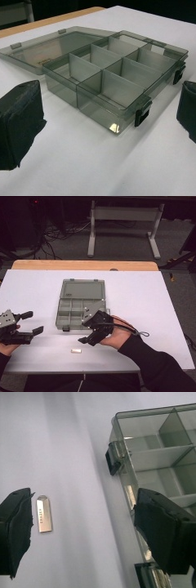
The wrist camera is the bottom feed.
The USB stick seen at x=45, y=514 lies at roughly 18 cm from the camera.
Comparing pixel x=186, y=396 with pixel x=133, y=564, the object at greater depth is pixel x=186, y=396.
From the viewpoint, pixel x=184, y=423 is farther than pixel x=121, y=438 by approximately 5 cm.
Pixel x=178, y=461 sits 21 cm from the camera.
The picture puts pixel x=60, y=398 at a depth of 24 cm.
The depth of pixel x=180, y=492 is 21 cm.
